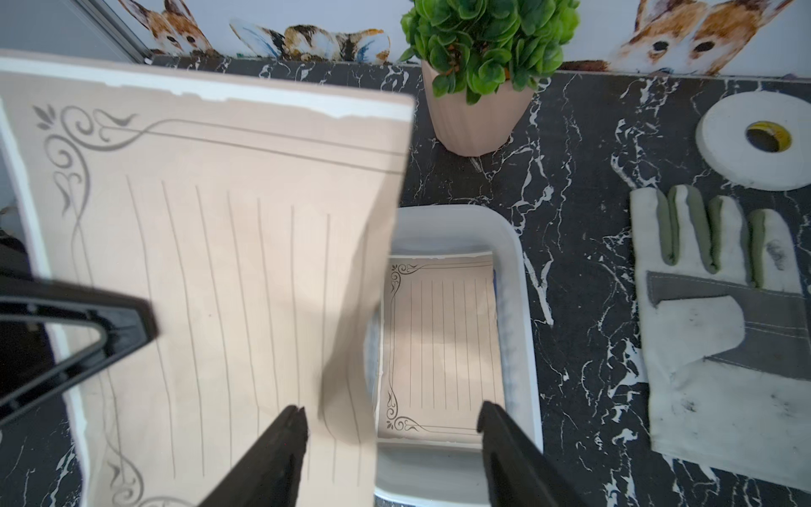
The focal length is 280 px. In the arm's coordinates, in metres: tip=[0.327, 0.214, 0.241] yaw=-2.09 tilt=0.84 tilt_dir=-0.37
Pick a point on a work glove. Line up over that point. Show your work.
Work glove: at (720, 333)
Going straight down, the gripper lands at: (429, 388)
Offset right in the image ≈ 0.281 m
Offset up in the image ≈ 0.051 m
Image right, in the arm's axes = (cos(yaw), sin(yaw)) = (cos(-2.09), sin(-2.09)) = (-0.496, -0.868)
Image up, in the arm's axes = (-sin(yaw), cos(yaw)) = (0.868, -0.496)
Move = offset right × image right + offset up × image up = 0.281 × (-0.496, -0.868) + 0.051 × (0.868, -0.496) = (-0.095, -0.269) m
Goal = tip + move = (0.327, 0.214) + (-0.095, -0.269) = (0.232, -0.055) m
Distance to move = √((-0.095)² + (-0.269)²) = 0.285 m
Lined up to begin with (within 0.02 m)? 0.285 ≥ 0.02, so no
